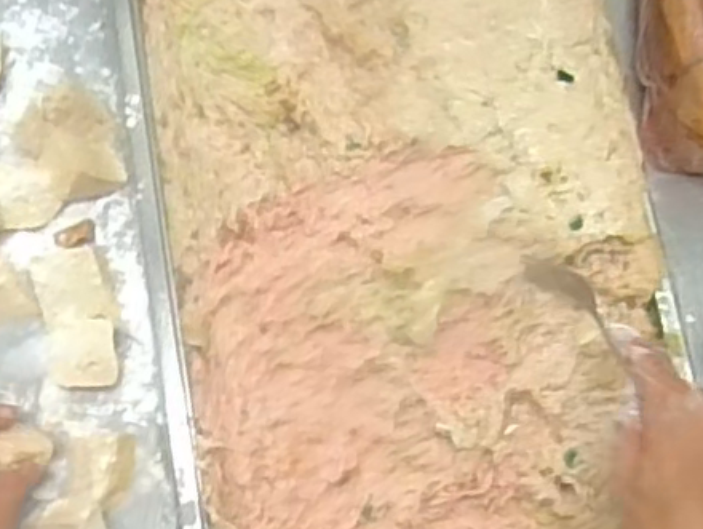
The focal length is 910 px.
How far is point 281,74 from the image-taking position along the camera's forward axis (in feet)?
2.027

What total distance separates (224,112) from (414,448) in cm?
25.5

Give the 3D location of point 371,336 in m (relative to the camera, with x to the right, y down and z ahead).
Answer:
(0.013, 0.048, 0.594)

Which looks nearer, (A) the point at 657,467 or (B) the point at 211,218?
(A) the point at 657,467

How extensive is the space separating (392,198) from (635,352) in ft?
0.653

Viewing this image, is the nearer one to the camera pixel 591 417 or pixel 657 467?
pixel 657 467

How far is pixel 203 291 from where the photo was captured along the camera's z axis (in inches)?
23.04

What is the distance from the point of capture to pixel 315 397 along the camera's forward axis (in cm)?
57.5

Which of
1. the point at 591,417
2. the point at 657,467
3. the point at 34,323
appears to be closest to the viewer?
the point at 657,467

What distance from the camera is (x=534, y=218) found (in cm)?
57.8

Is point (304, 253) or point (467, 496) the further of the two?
point (304, 253)

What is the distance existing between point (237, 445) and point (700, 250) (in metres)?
0.363

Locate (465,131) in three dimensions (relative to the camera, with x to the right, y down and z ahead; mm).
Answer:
(72, -83, 572)

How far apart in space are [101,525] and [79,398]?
0.308ft

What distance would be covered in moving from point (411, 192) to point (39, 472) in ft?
0.992

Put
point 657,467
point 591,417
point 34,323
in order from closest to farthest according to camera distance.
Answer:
1. point 657,467
2. point 591,417
3. point 34,323

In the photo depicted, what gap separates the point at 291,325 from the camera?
0.593 meters

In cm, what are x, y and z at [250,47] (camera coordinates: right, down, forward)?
(-6.8, -14.5, 62.2)

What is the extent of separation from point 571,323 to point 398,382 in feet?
0.388

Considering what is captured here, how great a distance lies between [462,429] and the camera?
1.816ft

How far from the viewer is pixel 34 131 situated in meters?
0.648

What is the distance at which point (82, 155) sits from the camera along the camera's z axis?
612 millimetres

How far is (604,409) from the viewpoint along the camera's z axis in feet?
1.788
